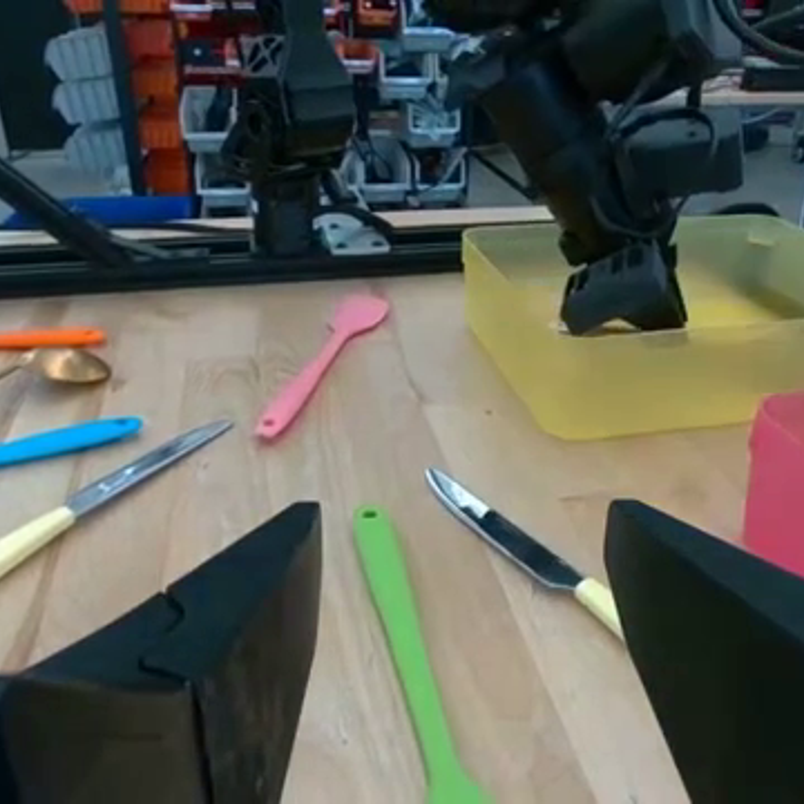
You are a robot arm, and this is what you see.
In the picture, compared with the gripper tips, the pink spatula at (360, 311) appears higher.
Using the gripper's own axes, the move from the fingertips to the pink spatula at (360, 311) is 4 cm to the left, 7 cm down and 43 cm forward.
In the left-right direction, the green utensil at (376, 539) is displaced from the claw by 2 cm to the left.
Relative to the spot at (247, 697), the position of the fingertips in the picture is higher.
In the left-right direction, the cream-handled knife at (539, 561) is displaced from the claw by 5 cm to the right.
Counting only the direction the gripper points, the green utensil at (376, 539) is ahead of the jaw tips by 18 cm.
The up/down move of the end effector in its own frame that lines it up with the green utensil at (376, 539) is 11 cm down.
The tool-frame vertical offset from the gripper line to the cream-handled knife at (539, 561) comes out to 12 cm down.
